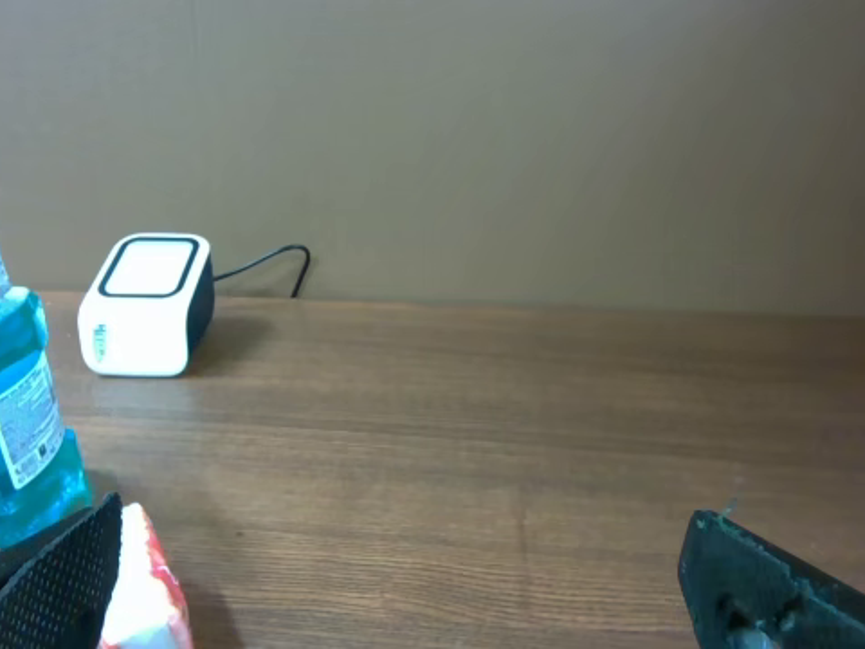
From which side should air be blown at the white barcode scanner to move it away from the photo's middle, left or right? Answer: right
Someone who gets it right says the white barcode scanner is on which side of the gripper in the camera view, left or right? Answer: left
